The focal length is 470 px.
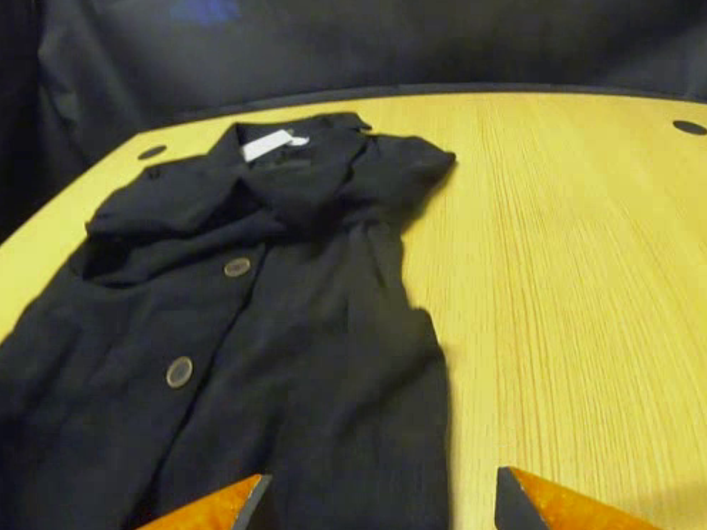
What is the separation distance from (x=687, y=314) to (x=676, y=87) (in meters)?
0.80

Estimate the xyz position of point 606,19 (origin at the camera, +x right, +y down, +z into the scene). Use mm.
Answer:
(465, -552, 687)

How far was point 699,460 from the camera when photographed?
16.3cm

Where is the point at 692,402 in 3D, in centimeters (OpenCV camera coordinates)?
(17.9, 7.6, 19.1)

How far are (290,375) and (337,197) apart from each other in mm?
168

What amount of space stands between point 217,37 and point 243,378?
3.020 ft

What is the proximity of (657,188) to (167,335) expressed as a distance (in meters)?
0.44

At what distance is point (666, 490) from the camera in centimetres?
15.6

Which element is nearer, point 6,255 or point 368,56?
point 6,255

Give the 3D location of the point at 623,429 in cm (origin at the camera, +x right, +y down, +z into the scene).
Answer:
(13.3, 8.8, 19.0)

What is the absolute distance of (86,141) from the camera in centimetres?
106.5

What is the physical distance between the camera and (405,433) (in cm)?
21.2

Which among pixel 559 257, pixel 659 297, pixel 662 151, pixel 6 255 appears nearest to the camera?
pixel 659 297

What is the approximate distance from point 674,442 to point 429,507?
0.13 meters

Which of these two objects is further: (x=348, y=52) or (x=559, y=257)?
(x=348, y=52)

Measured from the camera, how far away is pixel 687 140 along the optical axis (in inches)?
18.01

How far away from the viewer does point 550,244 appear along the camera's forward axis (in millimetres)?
324

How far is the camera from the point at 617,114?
542mm

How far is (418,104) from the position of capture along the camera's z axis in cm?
65.3

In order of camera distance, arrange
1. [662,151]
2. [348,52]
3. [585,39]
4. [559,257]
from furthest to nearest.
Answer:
[348,52]
[585,39]
[662,151]
[559,257]

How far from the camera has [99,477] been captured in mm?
210

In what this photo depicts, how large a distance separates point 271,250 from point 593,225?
0.25 meters
